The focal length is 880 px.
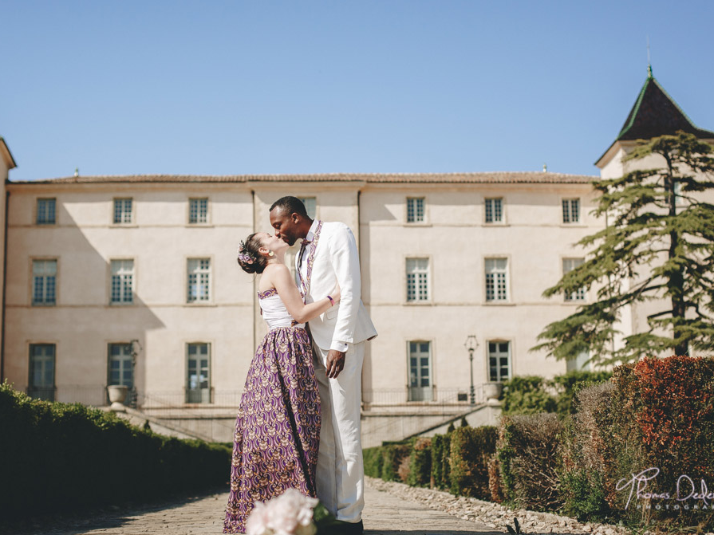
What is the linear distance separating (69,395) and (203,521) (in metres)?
27.3

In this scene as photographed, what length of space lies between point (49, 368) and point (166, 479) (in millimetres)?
22213

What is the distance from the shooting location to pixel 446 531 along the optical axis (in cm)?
569

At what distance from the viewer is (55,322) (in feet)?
109

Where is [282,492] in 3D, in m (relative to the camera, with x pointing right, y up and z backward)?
(-0.40, -1.20, -4.69)

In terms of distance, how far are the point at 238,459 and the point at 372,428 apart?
26.9 metres

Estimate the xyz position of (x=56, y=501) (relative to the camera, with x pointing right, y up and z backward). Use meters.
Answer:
(-2.87, -2.23, -8.30)

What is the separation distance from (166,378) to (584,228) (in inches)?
677

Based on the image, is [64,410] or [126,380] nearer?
[64,410]

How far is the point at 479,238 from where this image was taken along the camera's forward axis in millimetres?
34877

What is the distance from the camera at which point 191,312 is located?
1326 inches

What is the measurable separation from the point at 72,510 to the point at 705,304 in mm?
19517

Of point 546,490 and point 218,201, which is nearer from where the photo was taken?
point 546,490

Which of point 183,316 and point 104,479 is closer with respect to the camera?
point 104,479

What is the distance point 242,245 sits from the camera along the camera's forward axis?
202 inches

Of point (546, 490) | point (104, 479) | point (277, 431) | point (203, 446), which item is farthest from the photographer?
point (203, 446)

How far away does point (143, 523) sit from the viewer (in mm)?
7176

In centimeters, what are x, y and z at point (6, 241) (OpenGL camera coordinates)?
(-1350, 102, -3350)

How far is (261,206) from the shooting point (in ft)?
112

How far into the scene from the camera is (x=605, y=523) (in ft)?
20.5

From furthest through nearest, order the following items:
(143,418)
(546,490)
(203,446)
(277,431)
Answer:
(143,418)
(203,446)
(546,490)
(277,431)

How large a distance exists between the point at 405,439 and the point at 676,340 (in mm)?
10829

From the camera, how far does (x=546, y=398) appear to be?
24.0m
